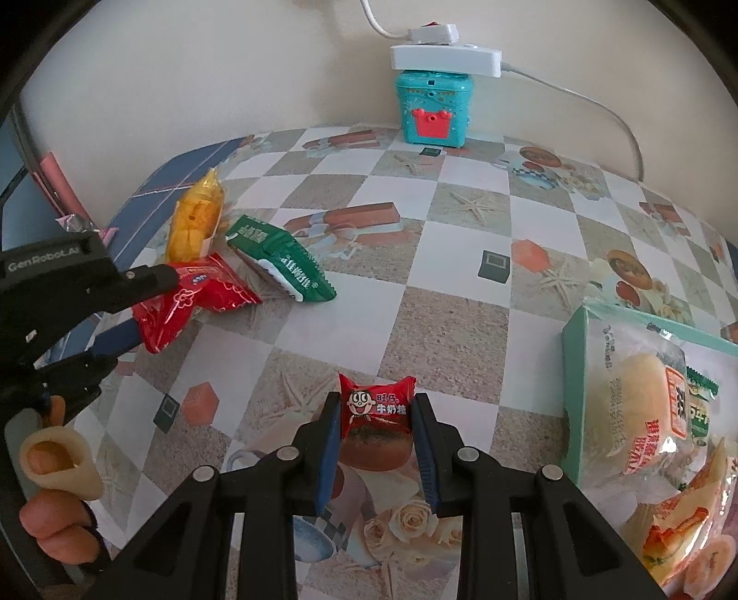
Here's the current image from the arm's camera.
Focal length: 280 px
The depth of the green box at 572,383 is 116 mm.
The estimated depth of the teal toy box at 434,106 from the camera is 223 mm.
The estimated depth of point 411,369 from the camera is 148 mm.
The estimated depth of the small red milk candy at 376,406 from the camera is 115 mm.
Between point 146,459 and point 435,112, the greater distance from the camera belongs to point 435,112.
